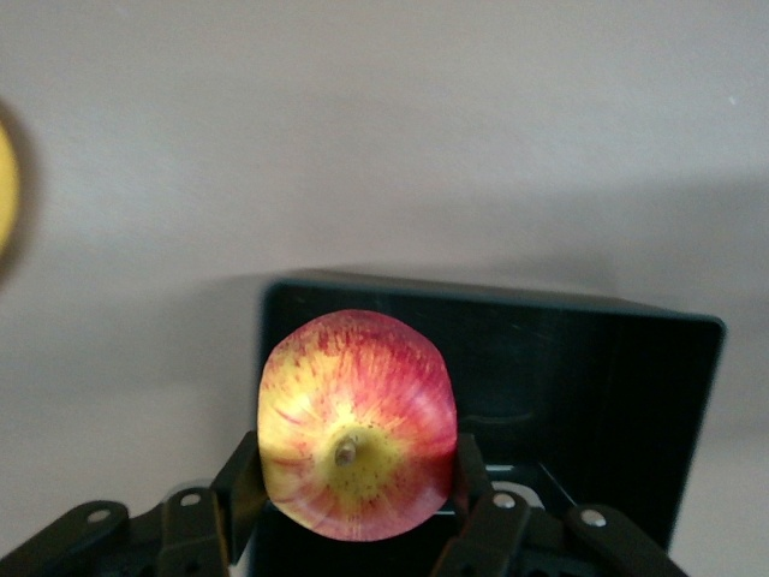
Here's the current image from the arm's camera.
(1) Set the gripper width for the apple at 356,424: how wide is it in m? Round it.
Solution: I'd put it at 0.06 m.
(2) What is the depth value of the box at 578,361 in m? Round it.
Solution: Approximately 0.42 m.
(3) How far is the box at 578,361 to the apple at 356,424 in m? Round it.
Solution: I'd say 0.34 m.
